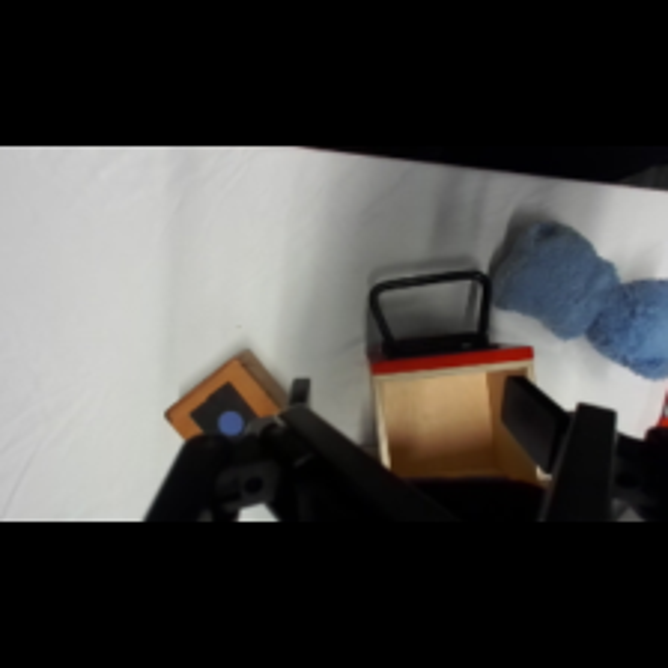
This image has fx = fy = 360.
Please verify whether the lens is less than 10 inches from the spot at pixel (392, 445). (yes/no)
No

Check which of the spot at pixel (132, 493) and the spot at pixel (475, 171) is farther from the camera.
The spot at pixel (132, 493)

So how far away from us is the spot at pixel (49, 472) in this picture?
Around 14.9 inches

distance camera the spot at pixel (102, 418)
Around 14.6 inches

